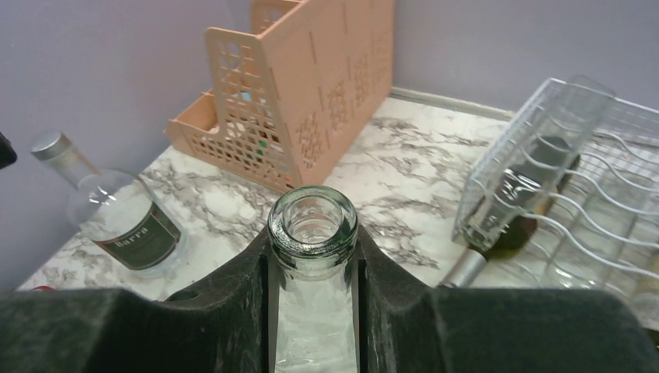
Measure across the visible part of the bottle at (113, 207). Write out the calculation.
Actual size ~ 22.6 cm
Opposite edges: (31, 142), (179, 260)
Size in pixels = sqrt((179 - 31)**2 + (260 - 142)**2) = 189 px
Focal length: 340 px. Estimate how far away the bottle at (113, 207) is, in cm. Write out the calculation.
Depth = focal length * actual size / size in pixels = 340 * 22.6 / 189 = 40.7 cm
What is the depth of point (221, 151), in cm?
57.1
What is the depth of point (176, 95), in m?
0.694
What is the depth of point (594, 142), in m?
0.546
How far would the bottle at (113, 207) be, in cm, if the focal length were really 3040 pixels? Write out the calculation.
Depth = focal length * actual size / size in pixels = 3040 * 22.6 / 189 = 363.5 cm
